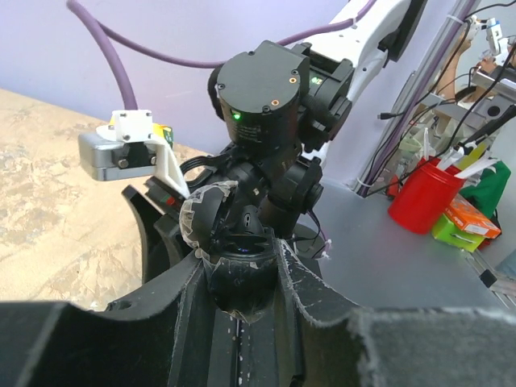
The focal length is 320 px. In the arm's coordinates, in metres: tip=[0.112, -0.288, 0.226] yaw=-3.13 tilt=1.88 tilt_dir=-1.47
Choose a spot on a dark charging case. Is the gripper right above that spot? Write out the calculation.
Dark charging case: at (240, 278)
Going straight down, the gripper lands at: (245, 247)
Gap right in the image ≈ -0.006 m
Gap up in the image ≈ -0.043 m
Image right, in the arm's axes = (cos(yaw), sin(yaw)) = (cos(-3.13), sin(-3.13)) = (-1.000, -0.012)
Image up, in the arm's axes = (-sin(yaw), cos(yaw)) = (0.012, -1.000)
Move = gap right × image right + gap up × image up = -0.006 × (-1.000, -0.012) + (-0.043) × (0.012, -1.000) = (0.005, 0.043) m
Goal = tip + move = (0.112, -0.288) + (0.005, 0.043) = (0.117, -0.245) m
Length of the move = √(0.005² + 0.043²) = 0.043 m
Lined up (within 0.02 m)? 0.043 ≥ 0.02, so no
